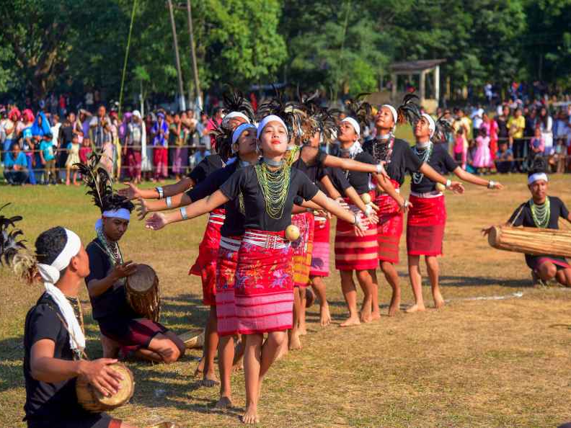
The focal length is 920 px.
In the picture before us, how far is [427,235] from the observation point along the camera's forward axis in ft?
34.9

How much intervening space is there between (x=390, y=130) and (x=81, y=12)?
39.3m

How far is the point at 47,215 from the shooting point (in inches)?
727

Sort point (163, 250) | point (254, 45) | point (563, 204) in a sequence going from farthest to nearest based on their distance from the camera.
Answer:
point (254, 45), point (163, 250), point (563, 204)

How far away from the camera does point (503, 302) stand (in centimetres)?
1080

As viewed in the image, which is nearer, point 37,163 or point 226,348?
point 226,348

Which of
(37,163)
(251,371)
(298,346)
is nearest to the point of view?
(251,371)

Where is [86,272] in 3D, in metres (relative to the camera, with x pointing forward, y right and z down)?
(5.02, -1.08, 0.32)

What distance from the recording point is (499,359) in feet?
27.0

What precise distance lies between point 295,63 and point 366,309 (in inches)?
1640

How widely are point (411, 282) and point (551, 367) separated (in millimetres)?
2737

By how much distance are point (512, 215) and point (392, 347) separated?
13.6 ft

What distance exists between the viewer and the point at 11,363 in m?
8.10

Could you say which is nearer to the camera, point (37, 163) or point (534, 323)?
point (534, 323)

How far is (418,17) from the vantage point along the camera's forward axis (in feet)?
199

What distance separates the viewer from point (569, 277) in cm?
1177

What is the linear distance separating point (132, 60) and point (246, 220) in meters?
40.9

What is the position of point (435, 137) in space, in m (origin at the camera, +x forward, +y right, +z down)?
(11.02, 1.79, -0.92)

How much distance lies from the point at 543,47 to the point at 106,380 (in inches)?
2381

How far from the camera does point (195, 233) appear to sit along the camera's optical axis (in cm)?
1655

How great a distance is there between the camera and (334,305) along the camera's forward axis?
433 inches

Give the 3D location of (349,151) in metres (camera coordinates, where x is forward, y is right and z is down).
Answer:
(9.69, 0.67, -0.65)

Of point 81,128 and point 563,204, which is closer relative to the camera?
point 563,204
